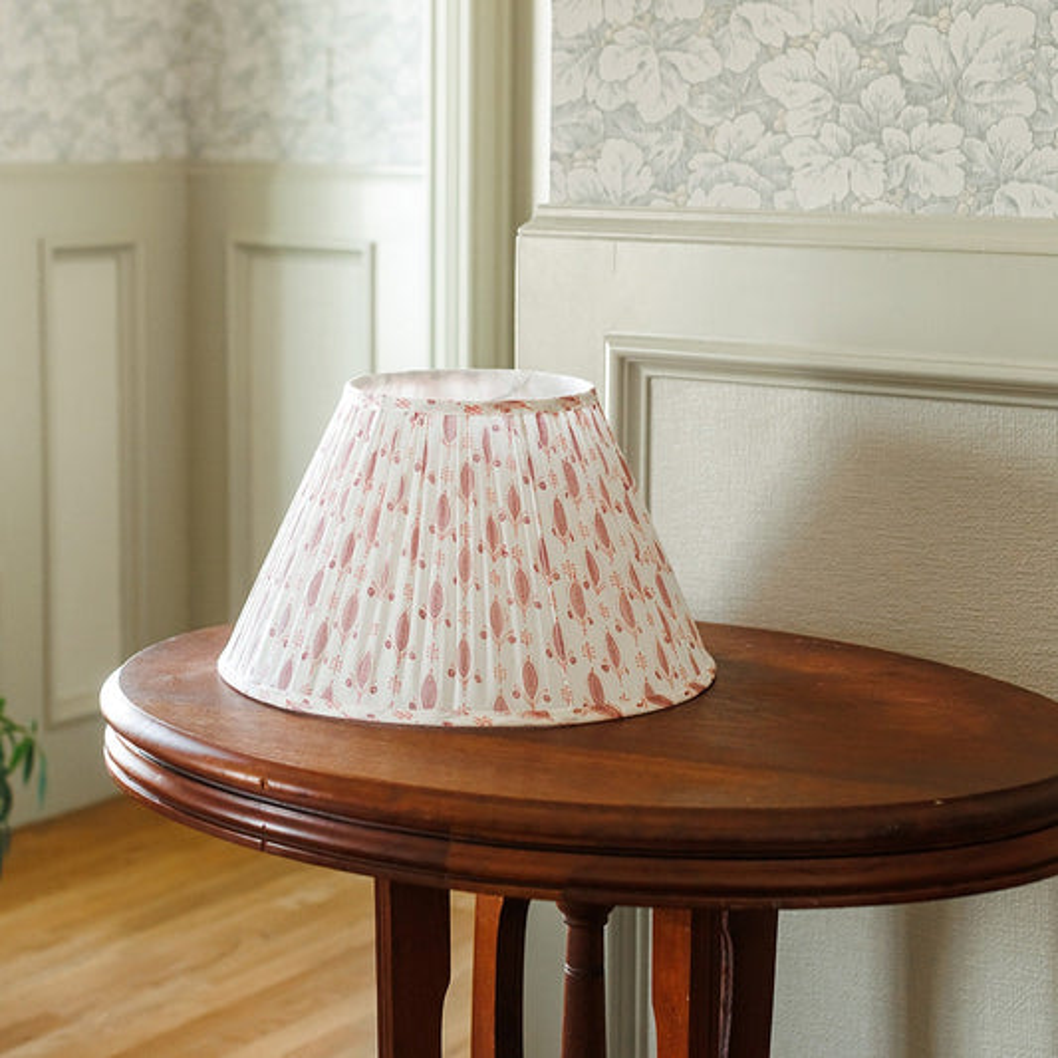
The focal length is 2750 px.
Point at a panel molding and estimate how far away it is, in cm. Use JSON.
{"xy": [126, 453], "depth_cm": 383.8}
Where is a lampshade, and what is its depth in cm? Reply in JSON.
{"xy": [469, 566], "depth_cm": 184.5}
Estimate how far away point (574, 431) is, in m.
1.899
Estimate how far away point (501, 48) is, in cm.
330.2
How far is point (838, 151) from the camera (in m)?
2.107
